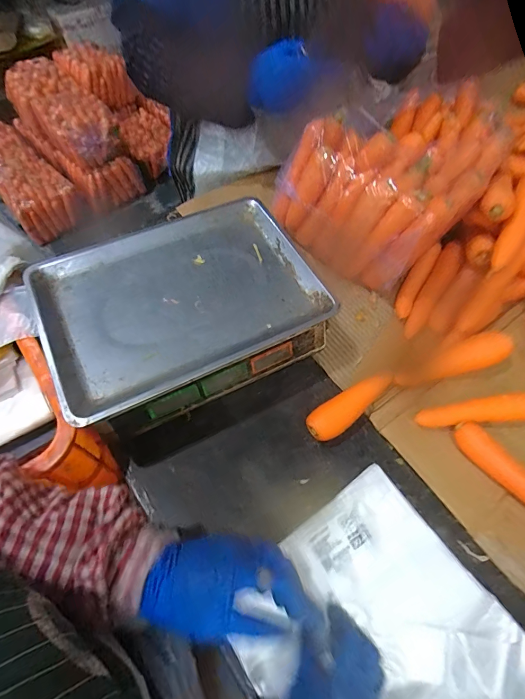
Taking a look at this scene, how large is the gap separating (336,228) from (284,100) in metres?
0.244

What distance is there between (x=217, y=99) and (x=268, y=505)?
71.8 centimetres

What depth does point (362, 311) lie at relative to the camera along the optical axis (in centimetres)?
58.2

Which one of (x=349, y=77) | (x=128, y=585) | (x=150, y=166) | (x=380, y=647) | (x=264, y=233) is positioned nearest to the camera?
(x=128, y=585)

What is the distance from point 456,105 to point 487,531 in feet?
1.967

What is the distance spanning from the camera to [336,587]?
393 mm

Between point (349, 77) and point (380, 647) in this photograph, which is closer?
point (380, 647)

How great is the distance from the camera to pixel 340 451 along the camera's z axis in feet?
1.562

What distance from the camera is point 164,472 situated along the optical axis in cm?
45.4

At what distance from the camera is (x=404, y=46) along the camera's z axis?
0.600 m

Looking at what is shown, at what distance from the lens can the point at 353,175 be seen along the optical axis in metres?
0.504

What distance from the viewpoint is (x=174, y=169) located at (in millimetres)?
788

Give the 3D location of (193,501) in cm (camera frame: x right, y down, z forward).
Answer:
(-8.2, 18.2, 44.3)

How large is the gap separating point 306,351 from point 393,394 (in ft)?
0.434

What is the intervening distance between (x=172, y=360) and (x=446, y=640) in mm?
400

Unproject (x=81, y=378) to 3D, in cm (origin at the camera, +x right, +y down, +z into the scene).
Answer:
(-19.6, 3.2, 40.2)

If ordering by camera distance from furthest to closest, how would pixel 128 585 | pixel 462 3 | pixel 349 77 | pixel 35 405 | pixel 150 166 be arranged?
pixel 150 166, pixel 462 3, pixel 349 77, pixel 35 405, pixel 128 585

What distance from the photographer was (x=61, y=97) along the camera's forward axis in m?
1.590

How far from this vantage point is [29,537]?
25.9 centimetres

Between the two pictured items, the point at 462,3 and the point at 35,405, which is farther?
the point at 462,3

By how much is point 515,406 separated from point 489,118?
0.391 meters

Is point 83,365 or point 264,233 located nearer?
point 83,365

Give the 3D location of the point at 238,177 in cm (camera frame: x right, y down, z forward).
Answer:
(-4.6, -33.3, 71.4)
